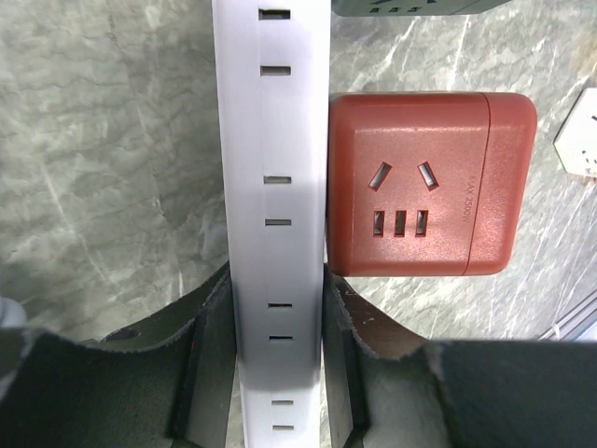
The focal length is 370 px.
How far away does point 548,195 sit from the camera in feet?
1.20

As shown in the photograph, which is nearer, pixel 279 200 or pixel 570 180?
pixel 279 200

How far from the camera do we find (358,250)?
110 mm

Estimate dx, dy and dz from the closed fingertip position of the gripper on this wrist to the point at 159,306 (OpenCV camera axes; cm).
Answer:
(-6.0, 2.1, 2.5)

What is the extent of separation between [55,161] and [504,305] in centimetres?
41.7

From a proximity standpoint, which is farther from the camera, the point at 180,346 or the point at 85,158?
the point at 85,158

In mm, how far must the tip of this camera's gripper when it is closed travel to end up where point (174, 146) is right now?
70

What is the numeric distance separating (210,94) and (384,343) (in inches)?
5.09

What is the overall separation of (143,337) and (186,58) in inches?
4.66

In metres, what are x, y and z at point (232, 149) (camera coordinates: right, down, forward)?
(-0.018, -0.021, 0.100)

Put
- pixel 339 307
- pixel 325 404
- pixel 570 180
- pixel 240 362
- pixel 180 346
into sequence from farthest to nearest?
pixel 570 180 → pixel 325 404 → pixel 240 362 → pixel 339 307 → pixel 180 346

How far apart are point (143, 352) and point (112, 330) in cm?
13.4

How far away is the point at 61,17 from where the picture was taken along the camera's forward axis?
0.12 m

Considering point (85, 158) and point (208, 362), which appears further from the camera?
point (85, 158)

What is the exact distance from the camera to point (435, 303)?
310mm

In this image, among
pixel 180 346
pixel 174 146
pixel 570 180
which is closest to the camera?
pixel 180 346

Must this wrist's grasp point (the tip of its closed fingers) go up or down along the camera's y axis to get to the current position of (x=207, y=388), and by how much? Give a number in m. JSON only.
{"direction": "down", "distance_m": 0.021}

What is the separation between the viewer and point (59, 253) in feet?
0.47

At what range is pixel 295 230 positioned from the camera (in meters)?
0.11

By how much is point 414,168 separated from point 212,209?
103 millimetres

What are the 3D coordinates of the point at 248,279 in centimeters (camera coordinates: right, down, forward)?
(-1.5, 1.7, 11.4)

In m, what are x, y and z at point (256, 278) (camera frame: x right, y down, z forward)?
(-0.013, 0.016, 0.114)

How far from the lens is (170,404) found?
63mm

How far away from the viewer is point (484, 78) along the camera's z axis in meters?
0.25

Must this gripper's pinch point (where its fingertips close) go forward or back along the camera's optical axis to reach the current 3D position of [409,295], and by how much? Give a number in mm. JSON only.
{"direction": "forward", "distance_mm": 135}

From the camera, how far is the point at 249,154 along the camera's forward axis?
0.10 meters

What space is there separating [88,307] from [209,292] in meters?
0.09
